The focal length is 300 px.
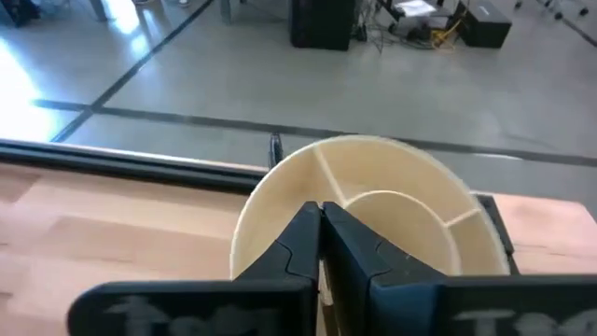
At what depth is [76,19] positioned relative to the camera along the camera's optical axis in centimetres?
269.8

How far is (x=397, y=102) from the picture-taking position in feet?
6.331

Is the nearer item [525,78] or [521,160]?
[521,160]

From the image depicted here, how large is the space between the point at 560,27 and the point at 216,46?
125.44 inches

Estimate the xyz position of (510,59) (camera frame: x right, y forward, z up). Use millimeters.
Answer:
(1697, 2379, 835)

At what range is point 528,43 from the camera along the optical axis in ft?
8.496

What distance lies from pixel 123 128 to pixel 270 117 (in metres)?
0.824

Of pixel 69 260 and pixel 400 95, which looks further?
pixel 400 95

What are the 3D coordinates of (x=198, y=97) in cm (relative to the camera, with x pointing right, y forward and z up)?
(-62.1, 190.8, 42.3)

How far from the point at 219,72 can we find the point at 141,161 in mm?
1946

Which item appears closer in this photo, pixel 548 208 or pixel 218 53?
pixel 548 208

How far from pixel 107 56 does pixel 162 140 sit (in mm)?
1152

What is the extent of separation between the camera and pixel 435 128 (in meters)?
1.761

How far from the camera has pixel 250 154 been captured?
1.574 metres

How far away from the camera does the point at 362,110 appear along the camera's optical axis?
6.113 feet

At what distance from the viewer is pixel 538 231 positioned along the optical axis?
28.7 centimetres

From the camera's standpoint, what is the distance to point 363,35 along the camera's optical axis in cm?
248.4

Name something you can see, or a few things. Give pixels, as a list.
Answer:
- cup (374, 219)
